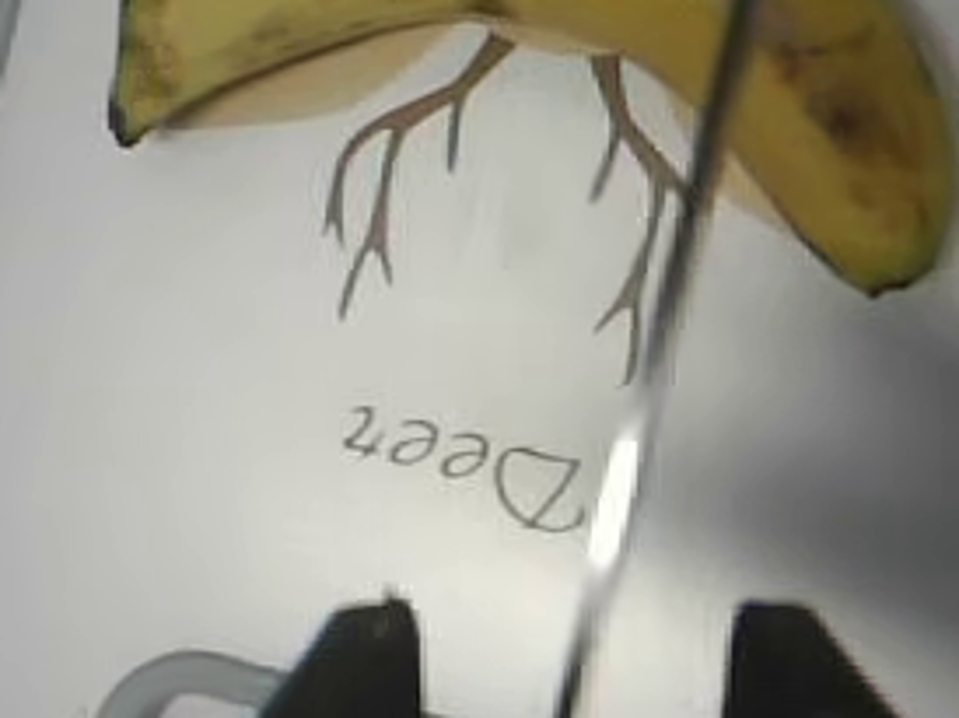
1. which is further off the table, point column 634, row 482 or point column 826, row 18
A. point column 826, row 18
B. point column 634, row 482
A
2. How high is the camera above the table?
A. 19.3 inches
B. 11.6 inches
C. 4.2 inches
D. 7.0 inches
B
